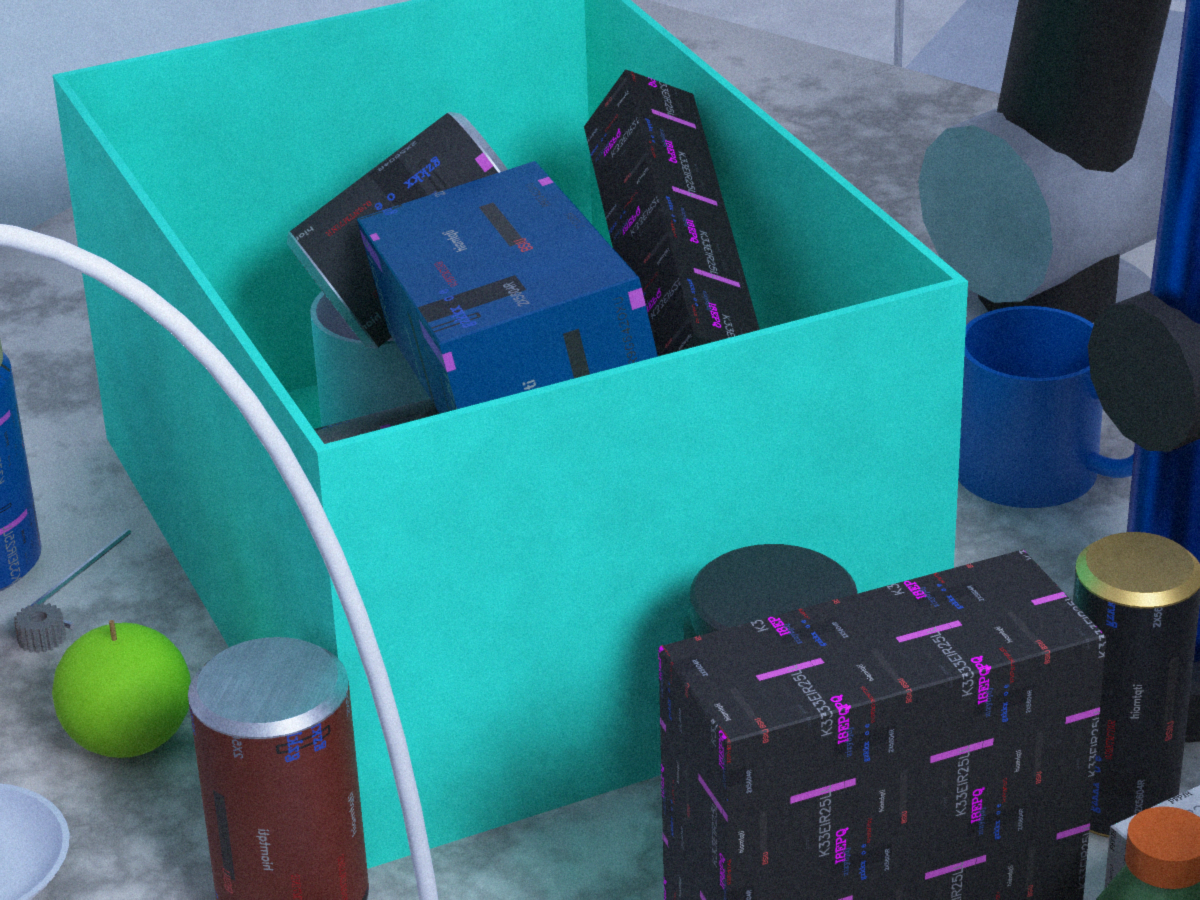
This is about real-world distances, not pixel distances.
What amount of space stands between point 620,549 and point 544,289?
4.94 inches

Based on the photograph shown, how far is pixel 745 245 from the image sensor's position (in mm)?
1393

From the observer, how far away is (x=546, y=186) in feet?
4.37

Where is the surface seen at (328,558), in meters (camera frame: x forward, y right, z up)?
(0.951, -0.094, -0.038)

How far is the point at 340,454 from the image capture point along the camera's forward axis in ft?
3.61

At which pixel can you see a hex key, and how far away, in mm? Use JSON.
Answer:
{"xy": [80, 571], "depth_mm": 1411}

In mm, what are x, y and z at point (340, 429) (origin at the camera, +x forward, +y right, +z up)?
(1353, -128, 10)

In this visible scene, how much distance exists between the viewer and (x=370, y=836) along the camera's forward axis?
3.959 feet

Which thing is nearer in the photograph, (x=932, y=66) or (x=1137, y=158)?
(x=1137, y=158)

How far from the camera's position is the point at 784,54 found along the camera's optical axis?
1.92 metres

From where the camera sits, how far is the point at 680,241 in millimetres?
1305

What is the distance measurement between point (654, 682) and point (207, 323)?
0.838ft

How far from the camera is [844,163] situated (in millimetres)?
1777

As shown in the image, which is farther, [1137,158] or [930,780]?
[1137,158]

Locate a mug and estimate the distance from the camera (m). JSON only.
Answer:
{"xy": [1027, 417], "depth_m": 1.408}

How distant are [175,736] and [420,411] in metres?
0.20

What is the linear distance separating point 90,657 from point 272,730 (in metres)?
0.18

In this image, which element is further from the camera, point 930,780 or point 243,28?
point 243,28

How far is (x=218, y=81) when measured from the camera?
1.44m
